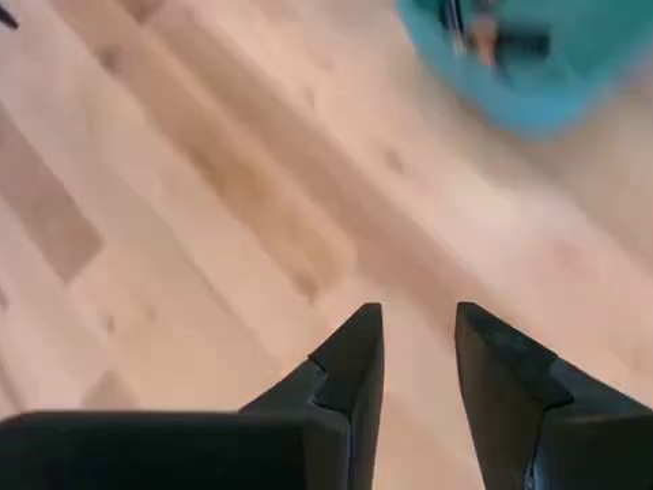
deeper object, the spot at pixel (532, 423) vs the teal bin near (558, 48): the teal bin near (558, 48)
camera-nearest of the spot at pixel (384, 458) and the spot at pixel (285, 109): the spot at pixel (384, 458)
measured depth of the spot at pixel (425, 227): 27 centimetres
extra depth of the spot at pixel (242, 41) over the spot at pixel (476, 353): 25 centimetres
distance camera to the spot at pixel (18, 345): 36 centimetres
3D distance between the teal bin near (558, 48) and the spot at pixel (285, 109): 18 centimetres
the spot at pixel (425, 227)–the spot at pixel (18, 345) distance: 32 centimetres
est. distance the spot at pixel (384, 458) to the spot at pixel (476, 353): 20 centimetres
